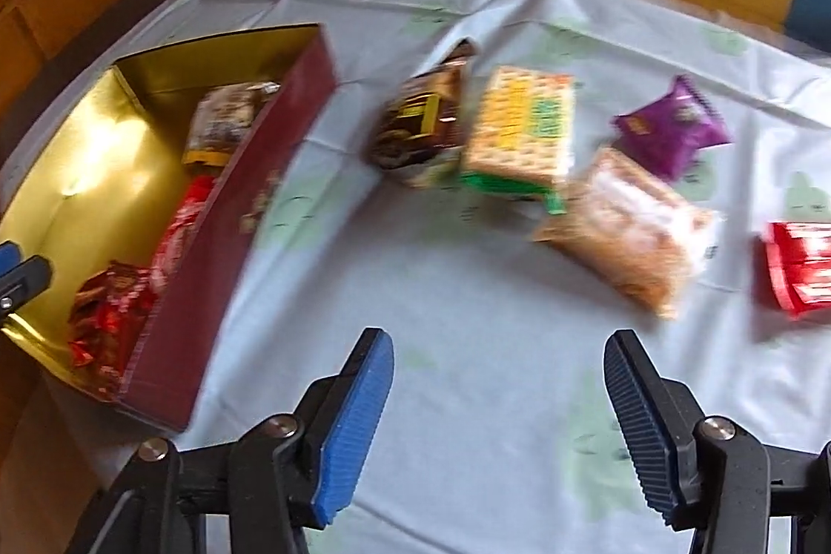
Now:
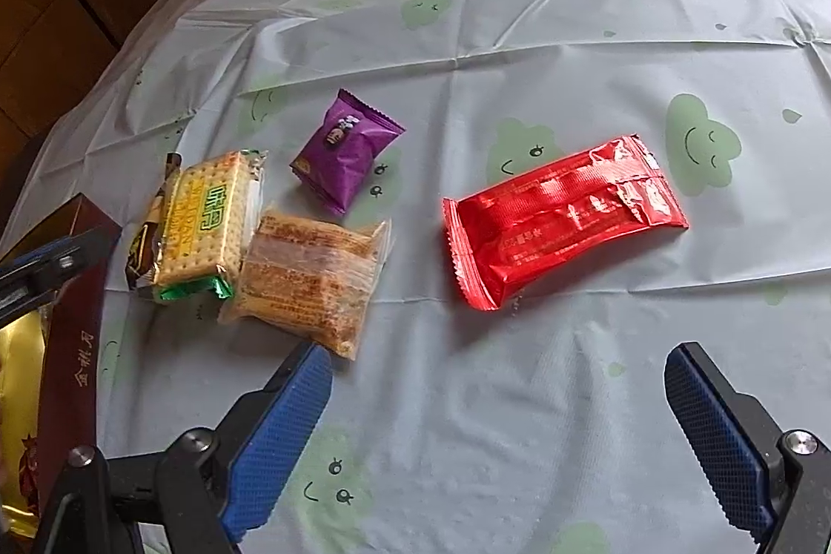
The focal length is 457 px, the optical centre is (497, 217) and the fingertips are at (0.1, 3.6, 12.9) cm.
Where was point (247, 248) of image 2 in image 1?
[582, 176]
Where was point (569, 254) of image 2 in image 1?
out of view
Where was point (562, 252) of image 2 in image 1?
out of view
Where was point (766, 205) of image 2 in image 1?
out of view
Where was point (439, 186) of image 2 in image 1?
[751, 201]
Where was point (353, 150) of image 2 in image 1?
[696, 136]
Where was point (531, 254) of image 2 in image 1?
[821, 287]
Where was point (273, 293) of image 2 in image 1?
[614, 231]
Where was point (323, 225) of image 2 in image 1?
[667, 190]
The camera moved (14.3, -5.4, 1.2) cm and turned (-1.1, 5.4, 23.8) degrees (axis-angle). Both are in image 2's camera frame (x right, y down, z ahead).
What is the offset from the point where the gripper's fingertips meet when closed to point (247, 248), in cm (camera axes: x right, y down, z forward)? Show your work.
Match in image 1: (582, 176)
Lens distortion: too large to triangulate
Depth by eye ~ 21.5 cm
Right of the camera ~ -13.1 cm
Down from the camera ~ 1.6 cm
From the fingertips = (right, down, depth) - fingertips = (-13.1, 1.6, 21.5) - (0.1, 3.6, 12.9) = (-13.2, -2.0, 8.6) cm
Would the fingertips close on that exact spot? no
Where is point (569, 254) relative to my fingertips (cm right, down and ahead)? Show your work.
Match in image 1: out of view, so can't triangulate
Depth by eye ~ 20.1 cm
Right of the camera = (x - centre x) * depth / focal length = (569 - 497) * 20.1 / 457 = 3.2 cm
Down from the camera = (y - centre y) * depth / focal length = (254 - 217) * 20.1 / 457 = 1.6 cm
From the fingertips = (right, down, depth) - fingertips = (3.2, 1.6, 20.1) - (0.1, 3.6, 12.9) = (3.1, -2.0, 7.2) cm
Would the fingertips close on that exact spot? no
